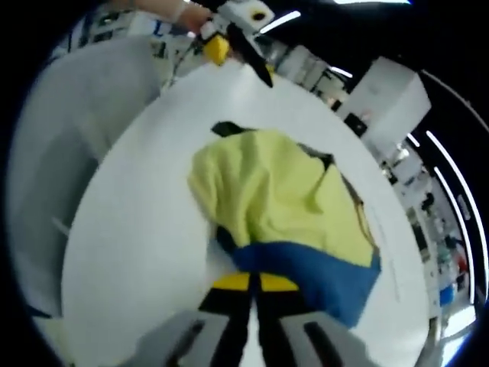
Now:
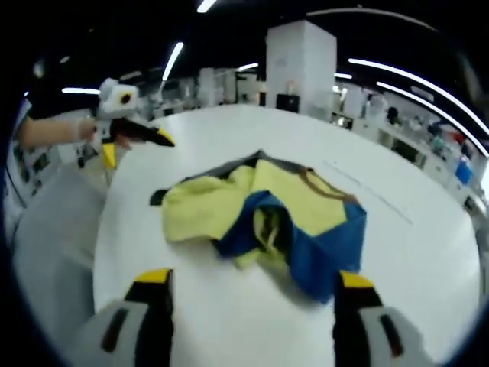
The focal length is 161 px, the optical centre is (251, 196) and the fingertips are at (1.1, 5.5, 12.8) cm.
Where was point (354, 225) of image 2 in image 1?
[369, 275]
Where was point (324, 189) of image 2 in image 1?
[364, 228]
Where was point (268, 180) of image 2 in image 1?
[332, 187]
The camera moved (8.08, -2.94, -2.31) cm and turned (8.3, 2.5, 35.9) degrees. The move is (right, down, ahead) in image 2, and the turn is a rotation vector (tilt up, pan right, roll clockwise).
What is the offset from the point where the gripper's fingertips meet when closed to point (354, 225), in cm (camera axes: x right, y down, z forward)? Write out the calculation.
Same point in image 1: (369, 275)
Lens distortion: too large to triangulate
Depth by eye ≈ 21.9 cm
Right of the camera ≈ 16.6 cm
Down from the camera ≈ 4.7 cm
From the fingertips = (right, down, depth) − fingertips = (16.6, 4.7, 21.9) − (1.1, 5.5, 12.8) = (15.5, -0.8, 9.1) cm
Between the fingers? no
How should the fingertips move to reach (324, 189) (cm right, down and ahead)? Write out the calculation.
Same point in image 1: (364, 228)
Lens distortion: too large to triangulate
Depth by eye ≈ 29.5 cm
Right of the camera ≈ 14.4 cm
Down from the camera ≈ -1.5 cm
From the fingertips = (right, down, depth) − fingertips = (14.4, -1.5, 29.5) − (1.1, 5.5, 12.8) = (13.3, -7.0, 16.7) cm
Between the fingers? no
